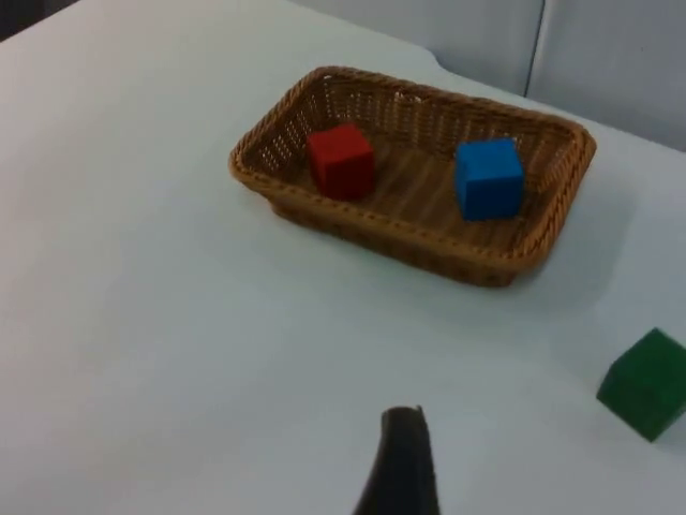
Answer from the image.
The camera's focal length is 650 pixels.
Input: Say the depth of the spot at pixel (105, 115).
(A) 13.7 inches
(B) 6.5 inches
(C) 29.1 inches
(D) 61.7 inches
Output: (C) 29.1 inches
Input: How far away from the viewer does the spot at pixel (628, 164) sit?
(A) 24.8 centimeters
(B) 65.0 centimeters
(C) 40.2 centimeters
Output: (B) 65.0 centimeters
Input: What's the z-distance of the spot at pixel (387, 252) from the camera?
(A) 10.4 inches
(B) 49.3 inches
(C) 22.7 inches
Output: (C) 22.7 inches
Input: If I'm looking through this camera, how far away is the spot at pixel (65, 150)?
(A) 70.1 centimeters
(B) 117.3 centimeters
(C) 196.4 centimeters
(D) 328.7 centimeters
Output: (A) 70.1 centimeters
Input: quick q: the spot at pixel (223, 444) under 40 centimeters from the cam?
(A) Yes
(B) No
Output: (B) No
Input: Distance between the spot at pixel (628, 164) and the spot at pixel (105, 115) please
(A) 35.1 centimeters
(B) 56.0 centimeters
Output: (B) 56.0 centimeters
